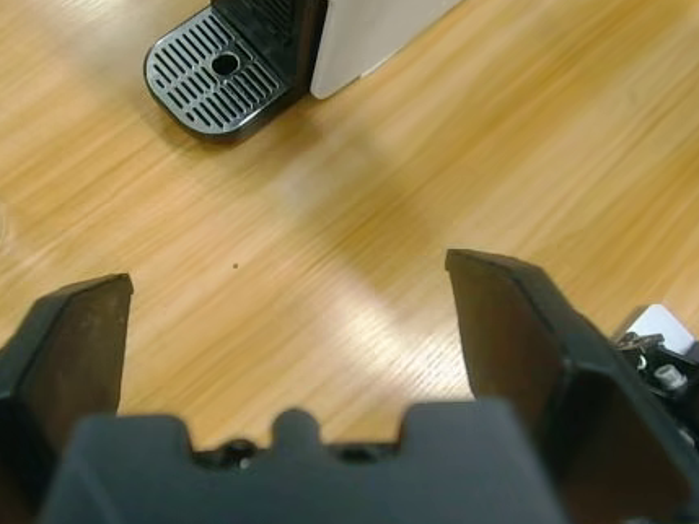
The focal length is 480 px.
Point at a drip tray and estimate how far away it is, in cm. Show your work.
Position in the image: (202, 70)
Edges: (167, 35), (254, 122)
Size in the image = √((254 − 167)² + (122 − 35)²) = 123 px
Physical size ≈ 8.5 cm
Depth = focal length × physical size / size in the image = 480 × 8.5 / 123 = 33.2 cm
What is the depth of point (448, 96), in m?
0.372
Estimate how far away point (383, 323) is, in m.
0.334
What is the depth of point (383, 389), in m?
0.325
